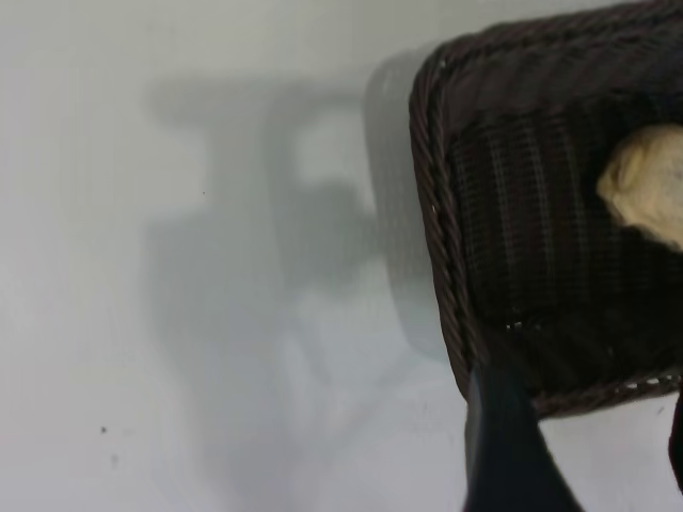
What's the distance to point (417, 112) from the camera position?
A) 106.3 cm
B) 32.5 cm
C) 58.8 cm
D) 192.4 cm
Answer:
B
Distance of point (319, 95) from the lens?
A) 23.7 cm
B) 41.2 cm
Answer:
B
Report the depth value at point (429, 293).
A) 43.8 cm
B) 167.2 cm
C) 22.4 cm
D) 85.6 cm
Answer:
A
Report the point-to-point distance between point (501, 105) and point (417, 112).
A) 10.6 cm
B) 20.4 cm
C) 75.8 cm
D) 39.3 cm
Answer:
A
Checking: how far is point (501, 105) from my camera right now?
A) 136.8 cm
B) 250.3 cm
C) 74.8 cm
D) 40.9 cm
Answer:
D
